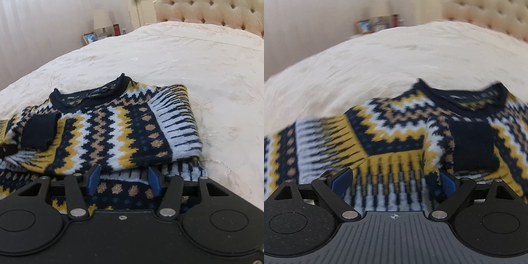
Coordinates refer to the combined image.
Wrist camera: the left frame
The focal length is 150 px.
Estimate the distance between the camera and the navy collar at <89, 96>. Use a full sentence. Seen from the camera, the navy collar at <89, 96> lies at a depth of 0.26 m.
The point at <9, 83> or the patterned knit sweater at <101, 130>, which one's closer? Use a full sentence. Comparing how far the patterned knit sweater at <101, 130> and the point at <9, 83> are from the camera, the nearer is the patterned knit sweater at <101, 130>.
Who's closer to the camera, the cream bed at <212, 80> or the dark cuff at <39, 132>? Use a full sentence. Between the cream bed at <212, 80> and the dark cuff at <39, 132>, the lens is nearest to the dark cuff.
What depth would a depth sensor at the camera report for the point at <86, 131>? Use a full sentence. Looking through the camera, the point at <86, 131> is about 0.20 m away.
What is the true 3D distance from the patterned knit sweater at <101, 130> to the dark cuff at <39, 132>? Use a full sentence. Measured in 3D, the distance from the patterned knit sweater at <101, 130> to the dark cuff at <39, 132> is 0.09 m.
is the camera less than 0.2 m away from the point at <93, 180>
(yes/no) Yes
